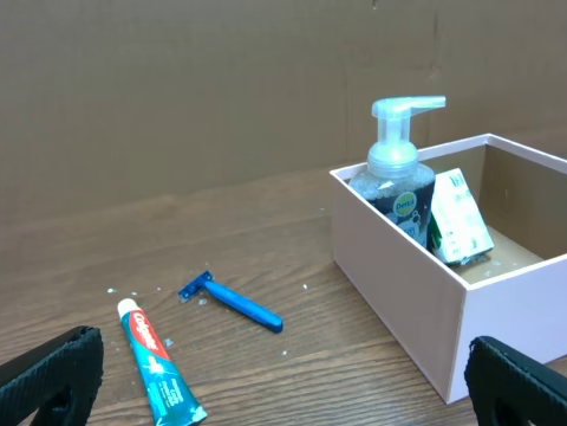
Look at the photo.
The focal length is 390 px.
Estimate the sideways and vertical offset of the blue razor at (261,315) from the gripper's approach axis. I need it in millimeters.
Left by 18 millimeters and down by 155 millimeters.
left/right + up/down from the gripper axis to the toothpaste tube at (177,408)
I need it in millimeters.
Left by 73 millimeters and down by 166 millimeters.
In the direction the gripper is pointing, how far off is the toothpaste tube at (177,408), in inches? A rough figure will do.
4 inches.
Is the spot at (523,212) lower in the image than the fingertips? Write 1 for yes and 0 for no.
0.
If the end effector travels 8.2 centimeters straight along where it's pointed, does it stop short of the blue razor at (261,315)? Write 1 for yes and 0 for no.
1
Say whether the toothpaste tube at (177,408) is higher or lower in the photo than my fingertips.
Lower.
